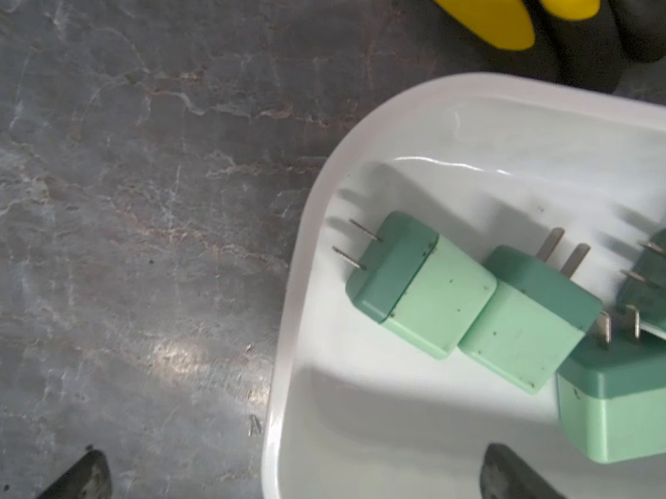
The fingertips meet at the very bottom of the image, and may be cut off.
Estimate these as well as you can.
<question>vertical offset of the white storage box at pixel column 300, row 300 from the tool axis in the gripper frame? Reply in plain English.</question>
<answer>In the tool frame, the up-or-down offset from the tool line to the white storage box at pixel column 300, row 300 is 3.0 cm up.</answer>
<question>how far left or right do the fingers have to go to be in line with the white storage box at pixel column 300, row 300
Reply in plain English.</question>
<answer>The TCP must translate sideways to align with the white storage box at pixel column 300, row 300, by 0.4 cm right.</answer>
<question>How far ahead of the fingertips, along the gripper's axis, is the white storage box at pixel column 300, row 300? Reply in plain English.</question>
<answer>The axial distance from the jaws to the white storage box at pixel column 300, row 300 is 3.3 cm.</answer>
